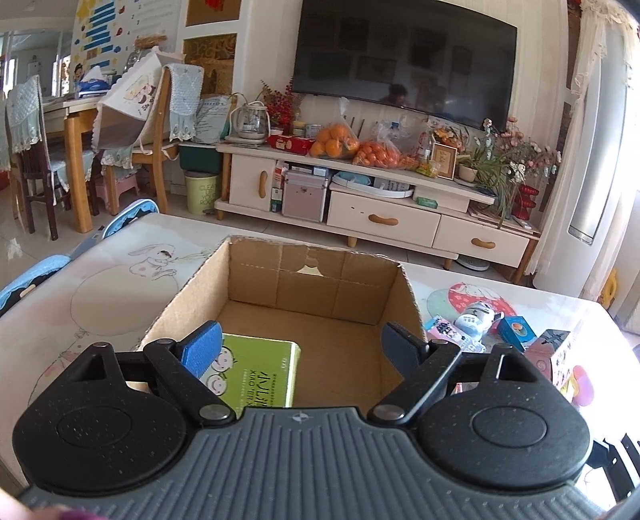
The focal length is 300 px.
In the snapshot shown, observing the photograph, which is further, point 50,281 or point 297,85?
point 297,85

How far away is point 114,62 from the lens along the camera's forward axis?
155.5cm

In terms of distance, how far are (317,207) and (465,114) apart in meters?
0.891

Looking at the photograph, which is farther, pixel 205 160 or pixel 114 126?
pixel 205 160

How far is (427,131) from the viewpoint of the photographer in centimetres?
128.6

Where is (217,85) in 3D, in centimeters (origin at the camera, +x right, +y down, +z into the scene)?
(-51.7, -103.9, 152.7)

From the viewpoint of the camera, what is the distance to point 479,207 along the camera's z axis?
1248mm

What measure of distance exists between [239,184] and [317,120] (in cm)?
52.8

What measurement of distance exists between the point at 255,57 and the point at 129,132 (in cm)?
79.6

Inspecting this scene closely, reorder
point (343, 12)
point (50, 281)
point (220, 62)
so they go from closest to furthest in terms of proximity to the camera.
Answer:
1. point (50, 281)
2. point (343, 12)
3. point (220, 62)

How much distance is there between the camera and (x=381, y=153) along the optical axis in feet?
4.068

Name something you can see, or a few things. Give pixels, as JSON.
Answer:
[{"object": "green carton", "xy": [255, 374]}, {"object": "open cardboard box", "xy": [317, 280]}]

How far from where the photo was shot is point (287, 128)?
4.757 ft

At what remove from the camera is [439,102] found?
1.210 meters

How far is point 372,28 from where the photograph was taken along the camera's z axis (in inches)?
44.23

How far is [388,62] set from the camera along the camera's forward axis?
3.904 feet

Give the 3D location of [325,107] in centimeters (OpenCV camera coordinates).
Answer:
(11.4, -78.8, 141.3)

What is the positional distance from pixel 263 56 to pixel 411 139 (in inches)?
36.09
